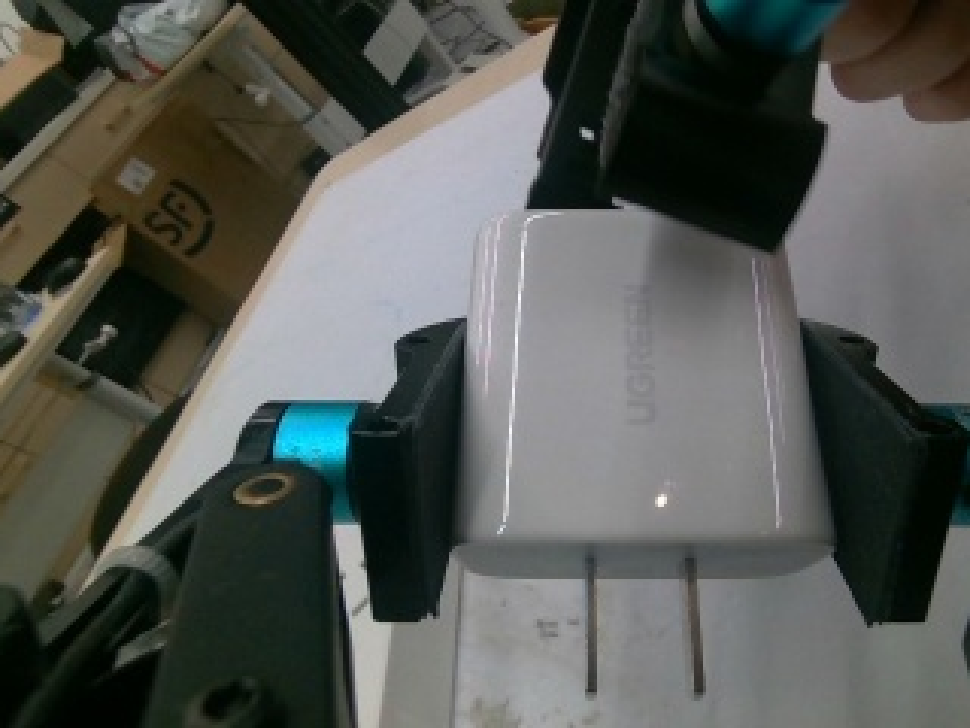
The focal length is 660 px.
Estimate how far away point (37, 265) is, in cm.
210.9
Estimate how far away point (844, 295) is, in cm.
20.9
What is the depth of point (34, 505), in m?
1.53
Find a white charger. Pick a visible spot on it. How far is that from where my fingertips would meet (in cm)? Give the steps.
Where the fingertips would meet: at (630, 400), depth ≈ 11.2 cm
White charger: at (638, 456), depth ≈ 8.4 cm
Ahead = object depth - fingertip depth = 8.4 - 11.2 = -2.8 cm
Right of the fingertips ≈ -0.2 cm
Down from the fingertips ≈ 0.5 cm
Distance = √(ahead² + right² + down²) = √((-2.8)² + (-0.2)² + 0.5²) = 2.9 cm
